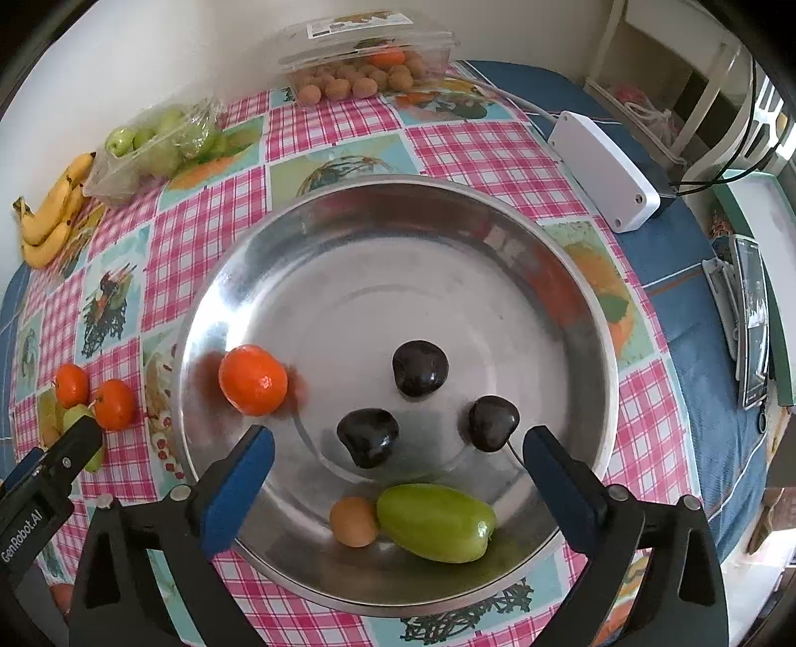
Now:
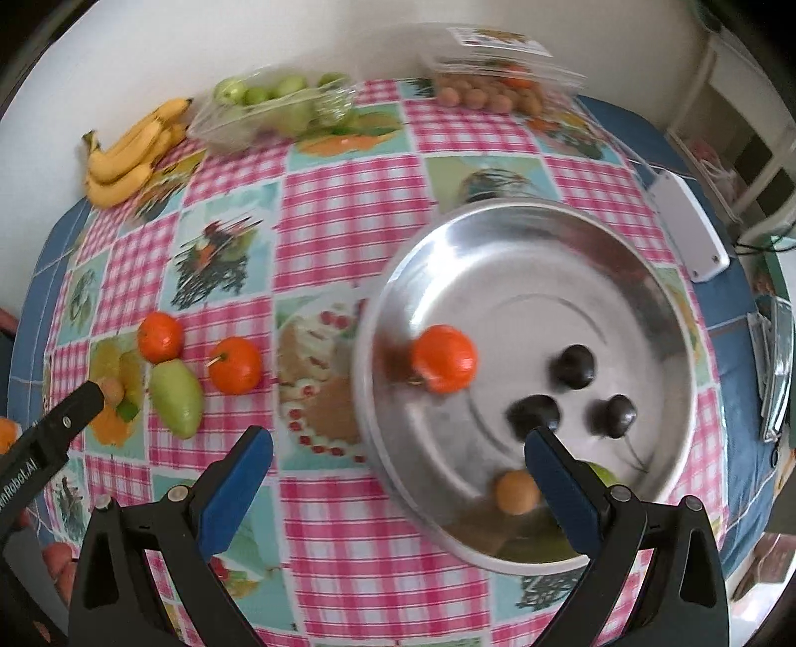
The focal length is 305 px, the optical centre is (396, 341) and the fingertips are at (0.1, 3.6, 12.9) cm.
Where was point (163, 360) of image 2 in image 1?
[71, 405]
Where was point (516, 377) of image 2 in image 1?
[347, 389]
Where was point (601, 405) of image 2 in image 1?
[465, 411]
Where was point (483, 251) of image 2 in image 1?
[307, 251]
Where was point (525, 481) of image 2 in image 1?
[349, 510]
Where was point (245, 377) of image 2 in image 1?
[117, 414]
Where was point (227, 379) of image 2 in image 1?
[106, 417]
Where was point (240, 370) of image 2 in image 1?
[114, 408]
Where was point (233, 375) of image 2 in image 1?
[110, 413]
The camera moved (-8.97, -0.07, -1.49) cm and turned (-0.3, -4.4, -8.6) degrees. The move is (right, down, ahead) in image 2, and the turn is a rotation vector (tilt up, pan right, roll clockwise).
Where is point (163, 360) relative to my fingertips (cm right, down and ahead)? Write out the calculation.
In image 1: (71, 405)
Lens distortion: too large to triangulate
Depth by eye ~ 17.2 cm
Right of the camera ~ -16.7 cm
Down from the camera ~ 1.3 cm
From the fingertips = (right, down, depth) - fingertips = (-16.7, 1.3, 17.2) - (0.1, 3.6, 12.9) = (-16.8, -2.3, 4.3) cm
If I closed now, would that point be between the fingertips? no
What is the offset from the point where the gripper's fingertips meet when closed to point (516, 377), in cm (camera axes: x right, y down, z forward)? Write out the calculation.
In image 1: (347, 389)
Lens distortion: small
With the camera's turn undone = (347, 389) rotated by (0.3, 4.4, 8.6) degrees = (364, 381)
Parallax in x = 364 - 516 = -152 px
Pixels from centre = 364 - 396 = -32 px
Depth = (focal length * move right - pixels from centre * move ahead) / parallax = (305 * (-8.97) - (-32) * (-1.49)) / (-152) = (-2735.85 - 47.68) / (-152) = -2783.53 / (-152) = 18.3 cm
Right of the camera ~ 7.7 cm
Down from the camera ~ 2.2 cm
From the fingertips = (right, down, depth) - fingertips = (7.7, 2.2, 18.3) - (0.1, 3.6, 12.9) = (7.6, -1.4, 5.4) cm
If I closed now, would that point be between the fingertips? no
